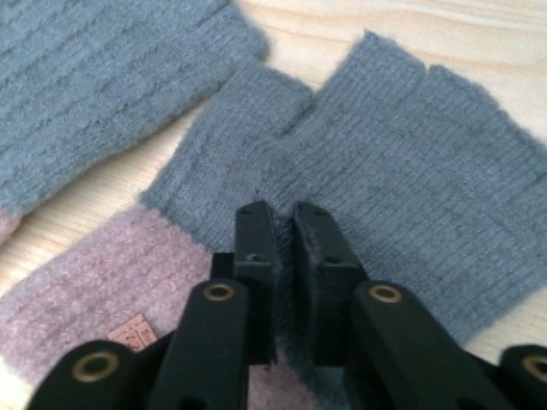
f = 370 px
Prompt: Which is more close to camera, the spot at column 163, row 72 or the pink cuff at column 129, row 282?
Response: the pink cuff at column 129, row 282

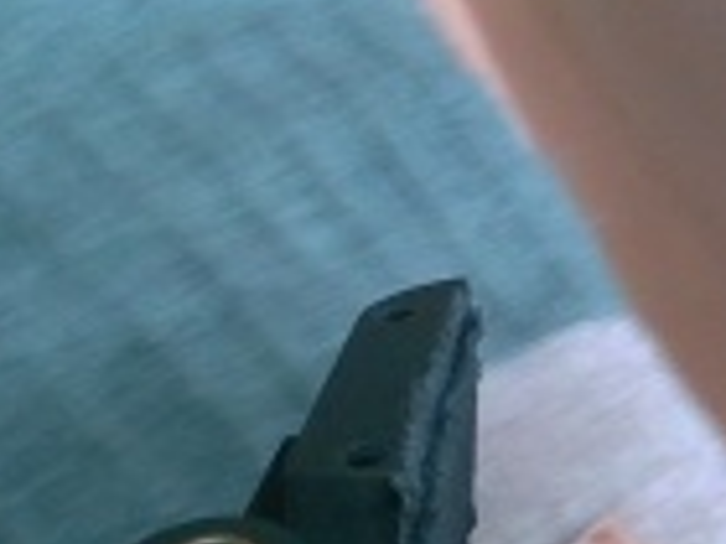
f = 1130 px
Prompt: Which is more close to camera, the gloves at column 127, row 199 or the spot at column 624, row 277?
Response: the gloves at column 127, row 199

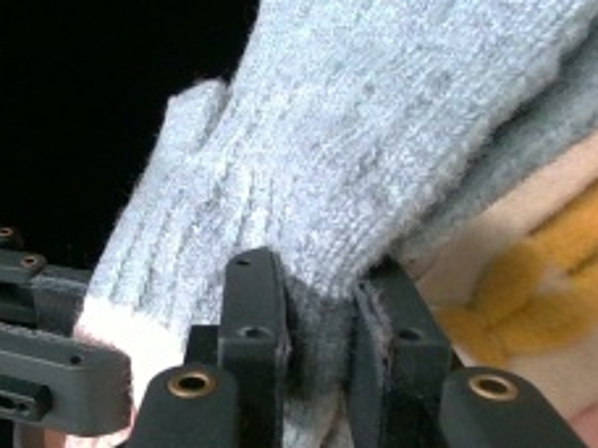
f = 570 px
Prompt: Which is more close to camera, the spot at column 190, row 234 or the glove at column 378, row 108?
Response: the glove at column 378, row 108

